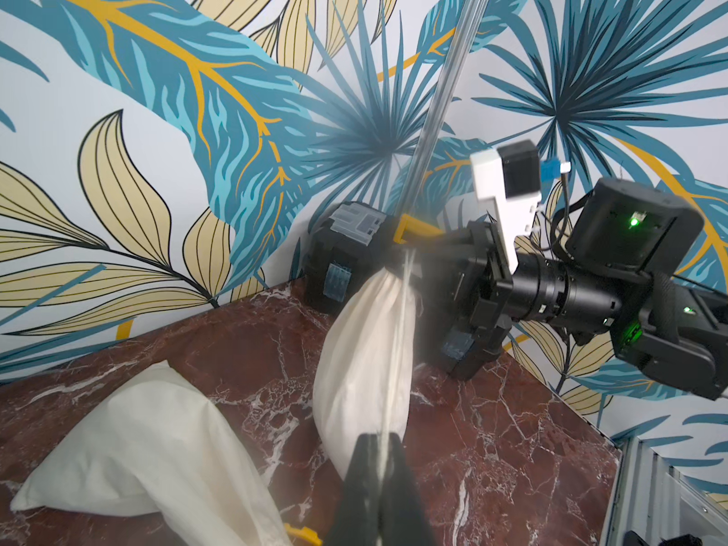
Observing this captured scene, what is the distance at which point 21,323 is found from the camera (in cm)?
41.8

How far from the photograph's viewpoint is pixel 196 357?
0.536 meters

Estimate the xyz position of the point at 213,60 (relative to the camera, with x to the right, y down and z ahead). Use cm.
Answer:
(-19.4, -25.8, 40.5)

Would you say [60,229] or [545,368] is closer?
[60,229]

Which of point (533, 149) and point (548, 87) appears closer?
point (533, 149)

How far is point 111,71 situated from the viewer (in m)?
0.346

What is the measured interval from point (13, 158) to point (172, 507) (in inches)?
14.69

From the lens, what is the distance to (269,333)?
60.8cm

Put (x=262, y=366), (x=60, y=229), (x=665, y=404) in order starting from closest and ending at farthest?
(x=60, y=229), (x=262, y=366), (x=665, y=404)

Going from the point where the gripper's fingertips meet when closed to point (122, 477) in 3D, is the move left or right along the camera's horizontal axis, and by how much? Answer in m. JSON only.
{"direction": "left", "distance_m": 0.258}

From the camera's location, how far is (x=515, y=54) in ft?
2.007

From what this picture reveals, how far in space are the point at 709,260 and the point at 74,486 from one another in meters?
0.929

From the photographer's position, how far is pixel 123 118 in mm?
374

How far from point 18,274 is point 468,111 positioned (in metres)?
0.822

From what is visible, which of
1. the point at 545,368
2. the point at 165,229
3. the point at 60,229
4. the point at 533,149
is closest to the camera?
the point at 533,149

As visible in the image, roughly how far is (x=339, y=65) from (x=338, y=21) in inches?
2.31

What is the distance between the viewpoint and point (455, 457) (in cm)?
52.1

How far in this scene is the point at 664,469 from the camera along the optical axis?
0.602 meters

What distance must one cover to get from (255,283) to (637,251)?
634 millimetres

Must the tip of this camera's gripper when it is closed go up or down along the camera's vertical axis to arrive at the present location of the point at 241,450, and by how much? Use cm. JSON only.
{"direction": "down", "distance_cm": 16.0}

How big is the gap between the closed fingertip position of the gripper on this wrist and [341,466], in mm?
188

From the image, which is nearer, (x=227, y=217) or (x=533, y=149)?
(x=533, y=149)

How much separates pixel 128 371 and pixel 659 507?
95.3 centimetres

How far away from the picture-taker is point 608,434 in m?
0.686

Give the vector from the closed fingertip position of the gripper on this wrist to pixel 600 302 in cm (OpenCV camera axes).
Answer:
(19.9, -2.6, 15.9)

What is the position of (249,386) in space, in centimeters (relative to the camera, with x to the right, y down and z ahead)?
(-19.1, 17.9, 52.4)

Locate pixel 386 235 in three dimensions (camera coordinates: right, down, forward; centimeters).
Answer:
(4.8, -7.2, 62.4)
